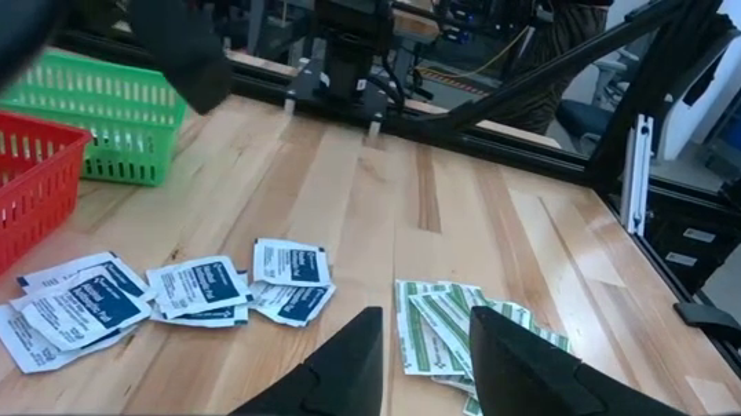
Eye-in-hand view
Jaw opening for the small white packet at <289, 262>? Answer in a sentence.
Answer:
My estimate is 4.9 cm.
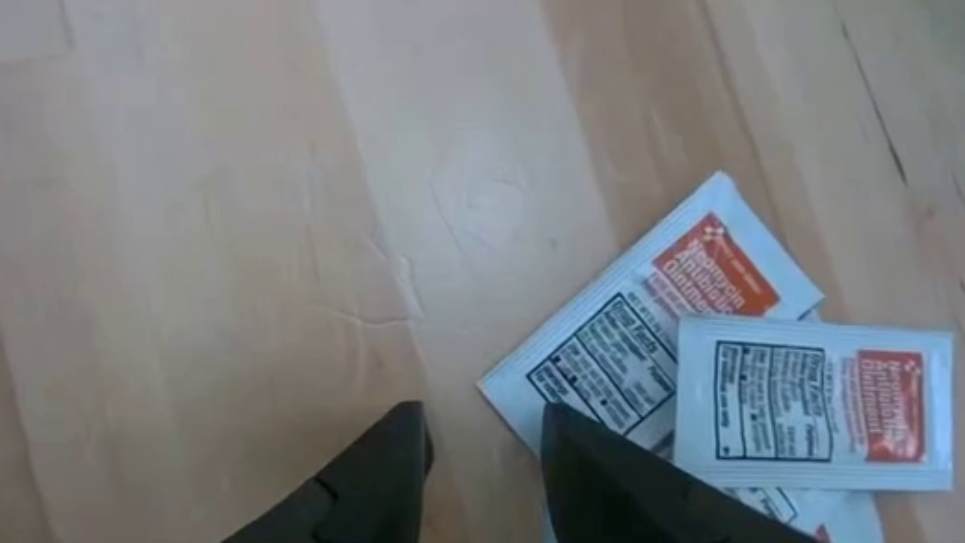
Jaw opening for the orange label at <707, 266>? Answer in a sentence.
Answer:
My estimate is 1.9 cm.
